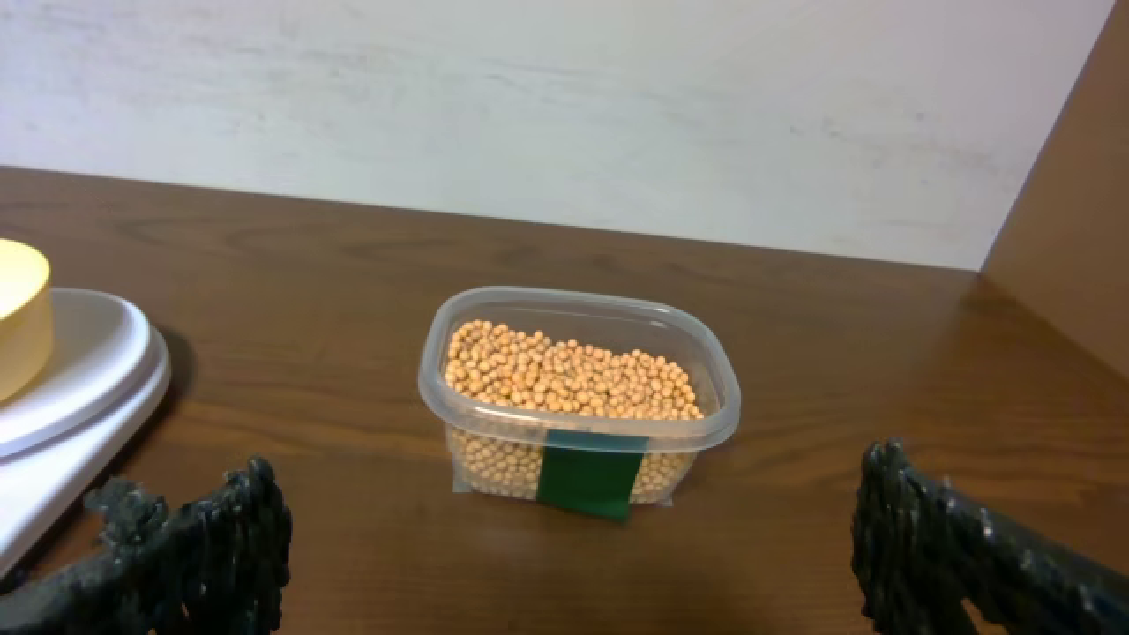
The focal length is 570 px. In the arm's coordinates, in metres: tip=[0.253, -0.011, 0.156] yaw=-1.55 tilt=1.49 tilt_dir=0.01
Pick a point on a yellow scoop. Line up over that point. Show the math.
Yellow scoop: pixel (25, 270)
Where the gripper would land: below the image
Error right in the image ≈ -0.254 m
Error up in the image ≈ 0.182 m
Image right, in the arm's axes = (cos(yaw), sin(yaw)) = (cos(-1.55), sin(-1.55)) = (0.021, -1.000)
Image up, in the arm's axes = (-sin(yaw), cos(yaw)) = (1.000, 0.021)
Move = error right × image right + error up × image up = -0.254 × (0.021, -1.000) + 0.182 × (1.000, 0.021) = (0.177, 0.258) m
Target = tip + move = (0.253, -0.011) + (0.177, 0.258) = (0.430, 0.247) m
Distance to move = √(0.177² + 0.258²) = 0.313 m
Lined up before moving (within 0.02 m)? 0.313 ≥ 0.02, so no
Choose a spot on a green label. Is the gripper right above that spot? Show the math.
Green label: pixel (586, 482)
Where the gripper would land: below the image
Error right in the image ≈ 0.027 m
Error up in the image ≈ 0.135 m
Image right, in the arm's axes = (cos(yaw), sin(yaw)) = (cos(-1.55), sin(-1.55)) = (0.021, -1.000)
Image up, in the arm's axes = (-sin(yaw), cos(yaw)) = (1.000, 0.021)
Move = error right × image right + error up × image up = 0.027 × (0.021, -1.000) + 0.135 × (1.000, 0.021) = (0.136, -0.024) m
Target = tip + move = (0.253, -0.011) + (0.136, -0.024) = (0.389, -0.035) m
Distance to move = √(0.136² + (-0.024)²) = 0.138 m
Lined up (within 0.02 m)? 0.138 ≥ 0.02, so no
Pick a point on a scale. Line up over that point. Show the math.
Scale: pixel (76, 413)
Where the gripper would land: below the image
Error right in the image ≈ -0.217 m
Error up in the image ≈ 0.145 m
Image right, in the arm's axes = (cos(yaw), sin(yaw)) = (cos(-1.55), sin(-1.55)) = (0.021, -1.000)
Image up, in the arm's axes = (-sin(yaw), cos(yaw)) = (1.000, 0.021)
Move = error right × image right + error up × image up = -0.217 × (0.021, -1.000) + 0.145 × (1.000, 0.021) = (0.140, 0.220) m
Target = tip + move = (0.253, -0.011) + (0.140, 0.220) = (0.393, 0.209) m
Distance to move = √(0.140² + 0.220²) = 0.261 m
Lined up before moving (within 0.02 m)? 0.261 ≥ 0.02, so no
